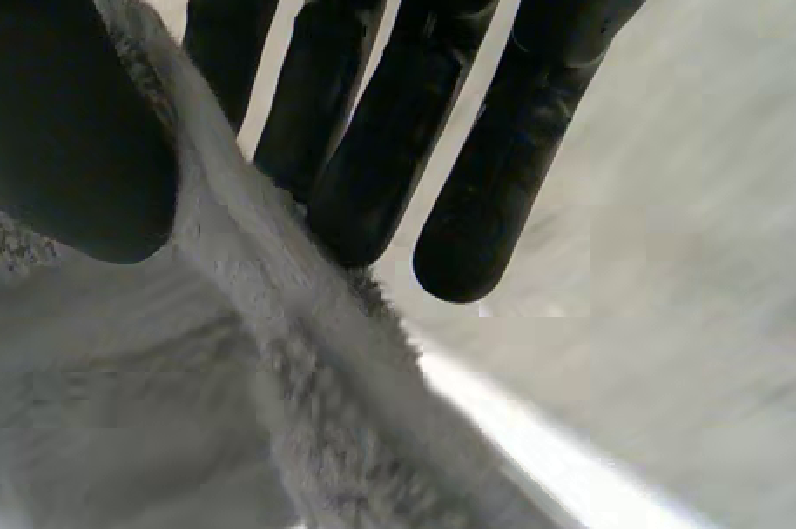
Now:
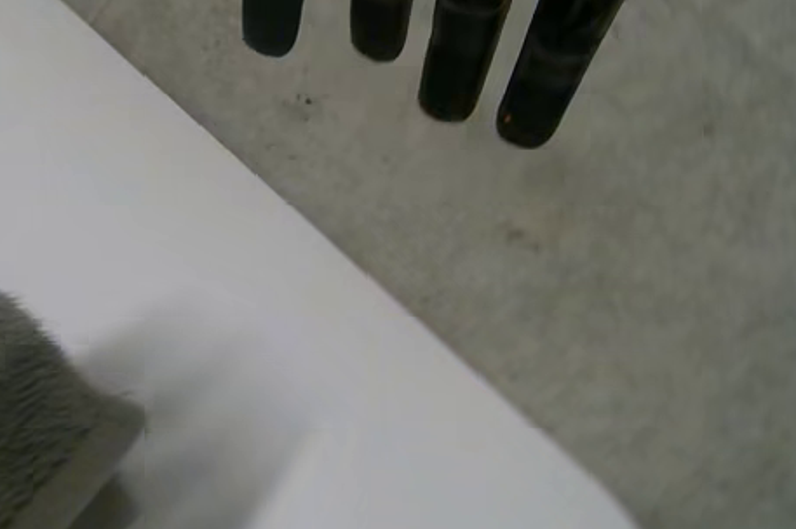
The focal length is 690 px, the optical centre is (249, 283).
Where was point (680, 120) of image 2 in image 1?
out of view
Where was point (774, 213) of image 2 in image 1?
out of view
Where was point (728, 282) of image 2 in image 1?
out of view
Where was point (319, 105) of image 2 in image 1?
[556, 225]
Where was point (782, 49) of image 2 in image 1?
out of view
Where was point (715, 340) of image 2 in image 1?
out of view
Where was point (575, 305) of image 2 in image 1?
out of view
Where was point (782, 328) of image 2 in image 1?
out of view
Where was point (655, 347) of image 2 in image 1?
out of view
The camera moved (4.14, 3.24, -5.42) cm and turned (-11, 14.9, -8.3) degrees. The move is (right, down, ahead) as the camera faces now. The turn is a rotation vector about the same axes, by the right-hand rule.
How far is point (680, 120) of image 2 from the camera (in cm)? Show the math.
Match in image 1: out of view, so can't triangulate
Depth ~ 48.8 cm
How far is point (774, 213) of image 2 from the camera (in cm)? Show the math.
Match in image 1: out of view, so can't triangulate
Depth ~ 48.0 cm
